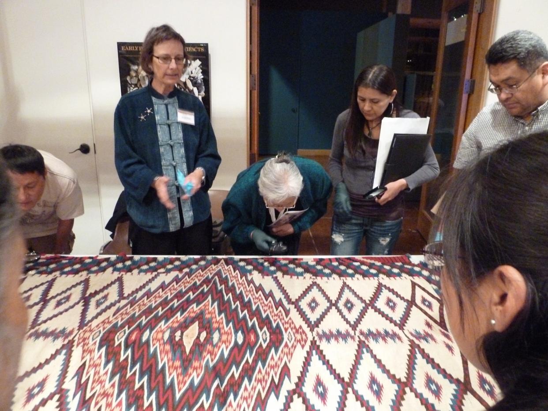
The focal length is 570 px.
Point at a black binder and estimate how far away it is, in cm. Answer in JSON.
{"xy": [405, 156], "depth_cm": 216.0}
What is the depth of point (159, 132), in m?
2.133
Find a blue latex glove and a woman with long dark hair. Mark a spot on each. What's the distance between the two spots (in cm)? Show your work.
Blue latex glove: at (342, 202), depth ≈ 225.8 cm
Woman with long dark hair: at (362, 168), depth ≈ 224.3 cm
Gap in the image plane ≈ 15.6 cm
Depth gap = 225.8 − 224.3 = 1.5 cm
Total distance = √(gap in the image plane² + depth gap²) = √(15.6² + 1.5²) = 15.7 cm
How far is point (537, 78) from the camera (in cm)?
183.5
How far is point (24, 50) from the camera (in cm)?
303.7
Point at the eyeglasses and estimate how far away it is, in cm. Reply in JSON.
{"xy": [510, 87], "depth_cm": 186.1}
